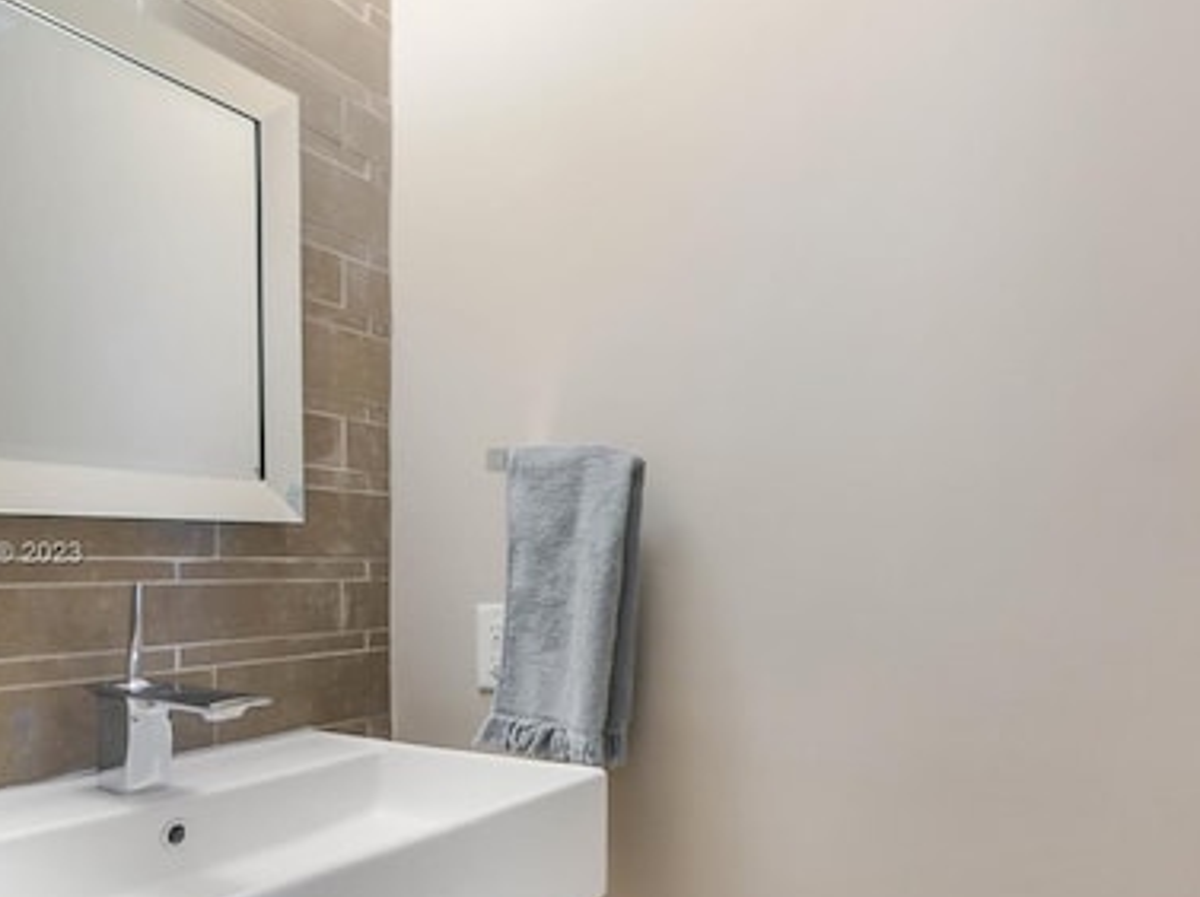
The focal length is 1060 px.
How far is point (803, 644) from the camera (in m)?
1.08
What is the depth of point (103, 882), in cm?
89.9
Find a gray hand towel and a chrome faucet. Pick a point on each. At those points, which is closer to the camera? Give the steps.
Gray hand towel: at (568, 605), depth ≈ 113.0 cm
Chrome faucet: at (151, 717), depth ≈ 95.9 cm
Comparison: 95.9 < 113.0
Answer: chrome faucet
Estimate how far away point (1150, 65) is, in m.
0.94
